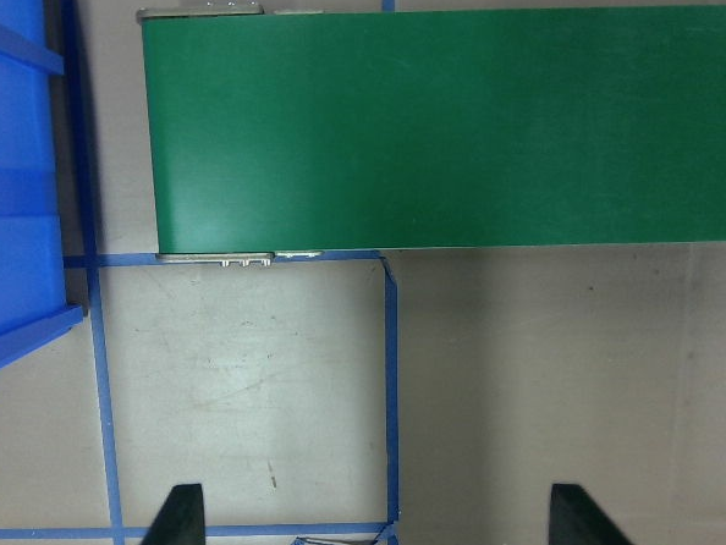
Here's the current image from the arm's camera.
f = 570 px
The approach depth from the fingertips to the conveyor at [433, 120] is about 23cm.
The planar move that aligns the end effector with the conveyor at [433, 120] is 5cm right and 14cm up.
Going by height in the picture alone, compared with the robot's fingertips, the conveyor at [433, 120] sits higher.
